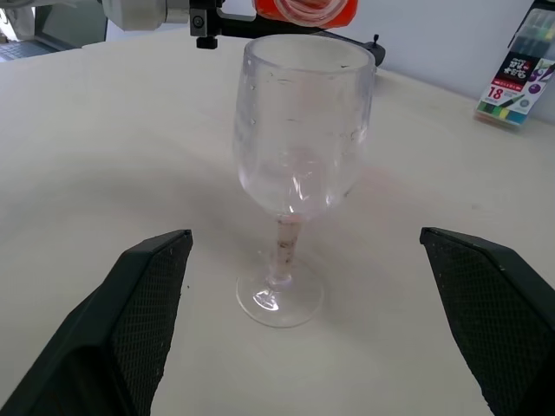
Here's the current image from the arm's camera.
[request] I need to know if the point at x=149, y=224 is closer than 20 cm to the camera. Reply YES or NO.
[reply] NO
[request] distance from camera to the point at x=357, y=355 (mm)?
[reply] 223 mm
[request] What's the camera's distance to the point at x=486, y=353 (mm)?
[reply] 72 mm
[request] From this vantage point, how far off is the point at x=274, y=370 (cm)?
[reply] 21.2 cm
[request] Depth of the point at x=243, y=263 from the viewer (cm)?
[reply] 27.6 cm
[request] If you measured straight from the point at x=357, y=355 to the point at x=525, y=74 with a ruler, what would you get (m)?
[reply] 0.502 m
